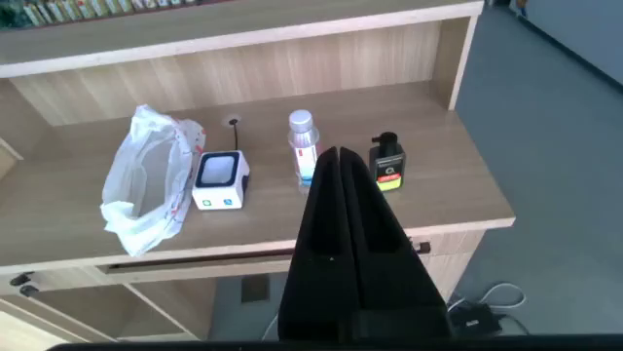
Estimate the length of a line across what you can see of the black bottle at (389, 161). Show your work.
Real size ~ 6.7 cm
Edges: (369, 161), (404, 161)
Size in the image = 404 - 369 = 35 px
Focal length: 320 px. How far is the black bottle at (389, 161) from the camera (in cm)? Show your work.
Depth = focal length * real size / size in the image = 320 * 6.7 / 35 = 61.3 cm
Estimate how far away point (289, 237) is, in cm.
61.2
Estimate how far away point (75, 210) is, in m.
0.72
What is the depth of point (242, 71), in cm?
84.3
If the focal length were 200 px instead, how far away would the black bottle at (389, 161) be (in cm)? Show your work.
Depth = focal length * real size / size in the image = 200 * 6.7 / 35 = 38.3 cm
